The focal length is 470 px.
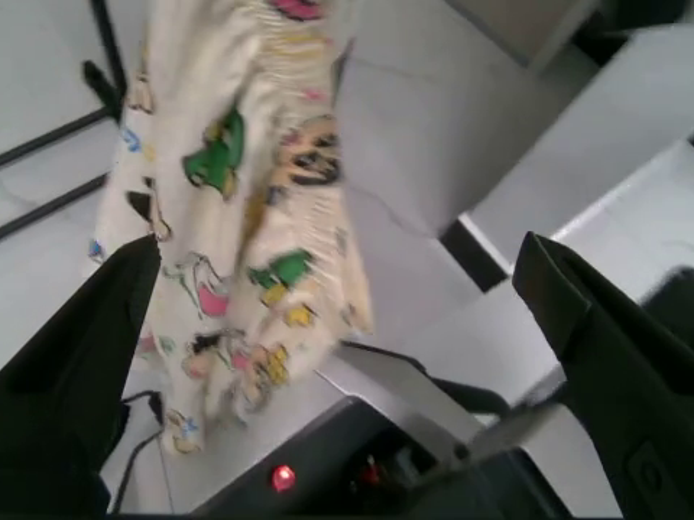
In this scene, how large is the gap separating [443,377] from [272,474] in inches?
17.74

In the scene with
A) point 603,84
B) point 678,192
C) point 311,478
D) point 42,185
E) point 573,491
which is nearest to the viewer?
point 573,491

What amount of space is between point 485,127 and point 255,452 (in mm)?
938

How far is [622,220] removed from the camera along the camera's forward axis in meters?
1.131

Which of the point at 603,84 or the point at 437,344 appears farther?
the point at 437,344

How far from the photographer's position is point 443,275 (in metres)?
0.967

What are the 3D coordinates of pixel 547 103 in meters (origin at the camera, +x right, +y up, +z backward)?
(0.503, 0.397, -1.242)

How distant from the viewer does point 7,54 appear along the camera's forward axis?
941 mm

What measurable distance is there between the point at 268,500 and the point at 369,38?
1091mm

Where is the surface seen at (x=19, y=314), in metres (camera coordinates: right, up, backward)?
(-0.553, -0.092, -0.741)

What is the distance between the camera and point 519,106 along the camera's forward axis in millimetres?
1216

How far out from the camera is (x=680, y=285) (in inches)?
17.28

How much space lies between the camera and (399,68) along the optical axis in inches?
46.32

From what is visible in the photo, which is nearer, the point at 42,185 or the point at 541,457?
the point at 541,457

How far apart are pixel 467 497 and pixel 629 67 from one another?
499 mm

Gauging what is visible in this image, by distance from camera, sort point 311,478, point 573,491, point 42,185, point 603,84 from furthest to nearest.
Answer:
point 42,185 → point 603,84 → point 311,478 → point 573,491

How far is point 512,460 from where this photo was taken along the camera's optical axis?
0.340 m

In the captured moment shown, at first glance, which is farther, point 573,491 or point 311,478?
point 311,478

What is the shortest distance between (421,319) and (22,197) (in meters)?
0.788

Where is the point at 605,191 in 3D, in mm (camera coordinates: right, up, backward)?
(345, 92, -666)

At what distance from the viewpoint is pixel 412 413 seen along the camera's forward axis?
57.8 centimetres

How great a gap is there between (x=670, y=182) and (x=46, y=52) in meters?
1.478

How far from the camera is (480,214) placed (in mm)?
878
